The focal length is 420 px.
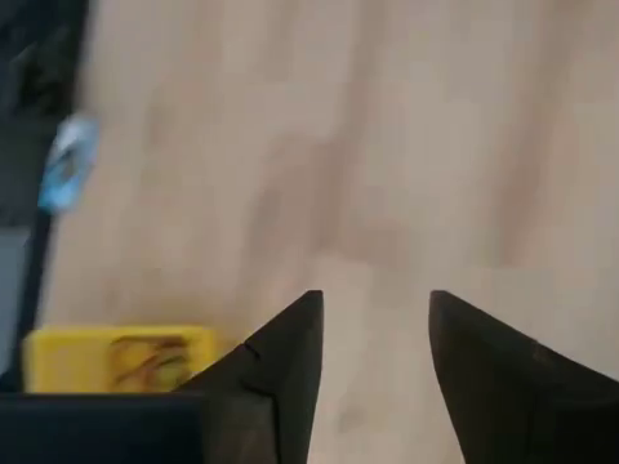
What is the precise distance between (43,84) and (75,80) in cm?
2.8

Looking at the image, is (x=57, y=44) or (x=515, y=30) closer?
(x=515, y=30)

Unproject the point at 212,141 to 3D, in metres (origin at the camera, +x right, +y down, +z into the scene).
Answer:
(-0.070, -0.066, 0.311)

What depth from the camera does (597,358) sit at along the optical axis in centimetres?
26.8

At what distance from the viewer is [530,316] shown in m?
0.275

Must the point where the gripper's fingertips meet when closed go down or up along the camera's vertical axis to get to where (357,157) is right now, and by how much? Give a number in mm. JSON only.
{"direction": "up", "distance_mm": 71}

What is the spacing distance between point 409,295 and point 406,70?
15.7cm

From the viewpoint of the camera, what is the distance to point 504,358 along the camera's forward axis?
0.067 metres

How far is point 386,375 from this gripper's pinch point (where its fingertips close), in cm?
20.7

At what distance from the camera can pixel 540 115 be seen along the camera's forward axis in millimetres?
270

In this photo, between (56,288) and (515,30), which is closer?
(515,30)

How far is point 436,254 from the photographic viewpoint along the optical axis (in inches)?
11.24

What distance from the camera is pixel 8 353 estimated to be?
347 millimetres

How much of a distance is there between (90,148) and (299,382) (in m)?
0.316

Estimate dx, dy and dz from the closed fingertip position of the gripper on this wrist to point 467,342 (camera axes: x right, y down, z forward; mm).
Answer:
(12, 3, -28)

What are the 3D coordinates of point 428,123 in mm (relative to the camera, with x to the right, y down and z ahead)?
(83, -75, 283)

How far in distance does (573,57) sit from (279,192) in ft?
0.721

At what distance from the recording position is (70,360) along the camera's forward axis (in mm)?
294

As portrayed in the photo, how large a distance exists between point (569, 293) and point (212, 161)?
0.267m

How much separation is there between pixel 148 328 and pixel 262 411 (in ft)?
0.990

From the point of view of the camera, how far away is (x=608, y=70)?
0.858ft

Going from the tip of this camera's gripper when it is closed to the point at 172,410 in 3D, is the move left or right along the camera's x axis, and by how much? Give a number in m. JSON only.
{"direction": "left", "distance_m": 0.031}

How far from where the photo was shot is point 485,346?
2.88 inches

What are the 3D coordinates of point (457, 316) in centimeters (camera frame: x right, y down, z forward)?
(3.2, 1.8, 8.7)

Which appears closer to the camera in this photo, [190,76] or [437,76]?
[437,76]
